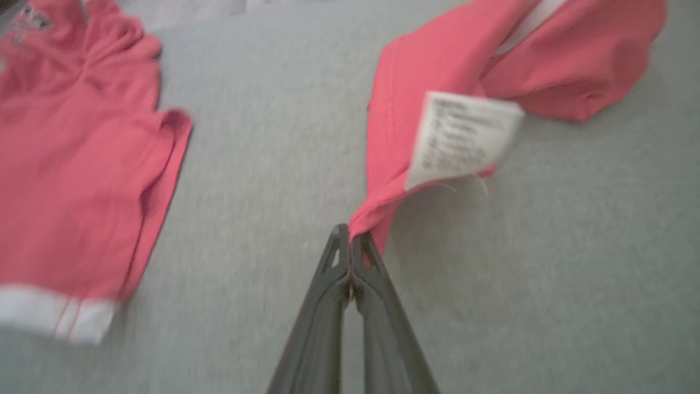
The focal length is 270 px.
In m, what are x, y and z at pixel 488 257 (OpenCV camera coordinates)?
(0.069, 0.024, 0.133)

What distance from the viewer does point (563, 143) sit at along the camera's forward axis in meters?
0.162

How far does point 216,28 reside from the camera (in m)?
0.280

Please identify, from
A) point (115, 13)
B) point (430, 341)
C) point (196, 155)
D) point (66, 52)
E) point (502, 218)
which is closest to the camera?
point (430, 341)

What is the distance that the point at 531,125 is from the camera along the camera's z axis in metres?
0.170

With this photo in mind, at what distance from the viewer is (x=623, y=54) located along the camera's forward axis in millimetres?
151

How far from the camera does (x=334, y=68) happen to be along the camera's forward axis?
0.696 ft

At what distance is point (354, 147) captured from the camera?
16.7 centimetres

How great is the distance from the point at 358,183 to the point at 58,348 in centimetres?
17.1

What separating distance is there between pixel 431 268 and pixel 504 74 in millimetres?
124

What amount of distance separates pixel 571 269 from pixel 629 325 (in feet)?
0.115

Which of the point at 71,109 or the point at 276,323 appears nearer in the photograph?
the point at 276,323

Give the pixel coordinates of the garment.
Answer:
(415, 109)

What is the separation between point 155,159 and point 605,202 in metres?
0.268

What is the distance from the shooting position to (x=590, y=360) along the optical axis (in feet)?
0.375

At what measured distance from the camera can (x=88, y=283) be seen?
117 millimetres

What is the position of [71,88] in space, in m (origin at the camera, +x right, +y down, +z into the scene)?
(-0.207, -0.090, 0.188)

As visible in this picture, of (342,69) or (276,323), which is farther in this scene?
(342,69)
